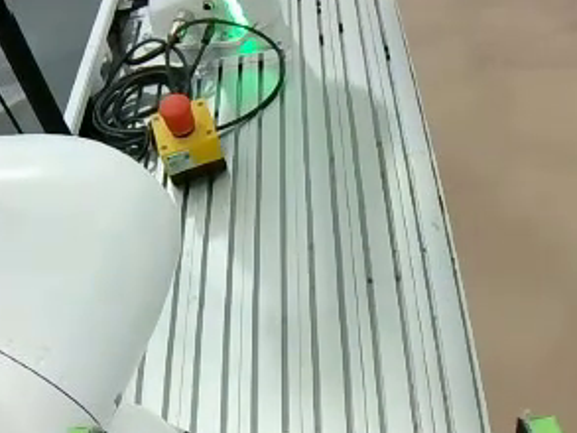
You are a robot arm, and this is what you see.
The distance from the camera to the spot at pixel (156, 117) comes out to 0.866 metres.
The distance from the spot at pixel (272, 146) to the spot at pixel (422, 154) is 0.187 metres.
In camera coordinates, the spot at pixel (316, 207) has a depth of 0.810 metres.
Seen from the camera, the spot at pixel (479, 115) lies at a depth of 0.651 metres.
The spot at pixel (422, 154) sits 0.834 metres from the camera.
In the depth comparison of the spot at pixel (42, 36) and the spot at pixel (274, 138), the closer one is the spot at pixel (274, 138).
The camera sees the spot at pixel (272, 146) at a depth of 0.890 metres.
